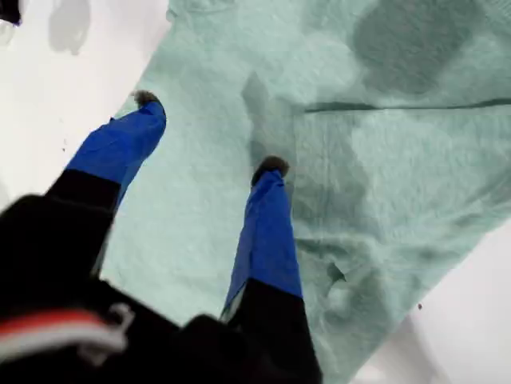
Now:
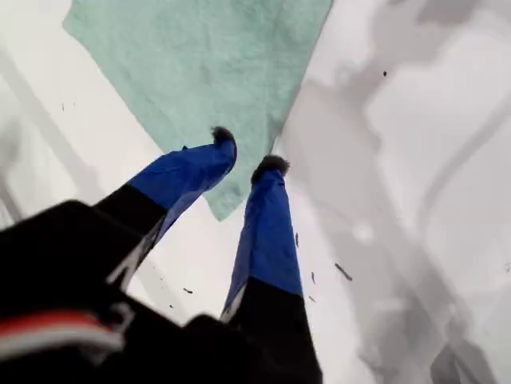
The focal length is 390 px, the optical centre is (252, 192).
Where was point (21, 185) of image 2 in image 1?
out of view
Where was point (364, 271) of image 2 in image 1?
out of view
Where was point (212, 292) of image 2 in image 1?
out of view
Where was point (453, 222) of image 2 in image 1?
out of view
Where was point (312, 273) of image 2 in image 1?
out of view
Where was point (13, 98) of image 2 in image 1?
out of view
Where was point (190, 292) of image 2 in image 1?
out of view
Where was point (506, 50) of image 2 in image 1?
out of view
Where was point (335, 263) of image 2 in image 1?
out of view
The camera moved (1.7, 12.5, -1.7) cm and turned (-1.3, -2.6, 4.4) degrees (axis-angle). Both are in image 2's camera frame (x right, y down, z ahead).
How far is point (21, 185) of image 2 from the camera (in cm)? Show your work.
Match in image 1: out of view, so can't triangulate
Depth by eye ~ 49.1 cm
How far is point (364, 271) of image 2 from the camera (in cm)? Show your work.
Match in image 1: out of view, so can't triangulate
Depth by eye ~ 28.3 cm
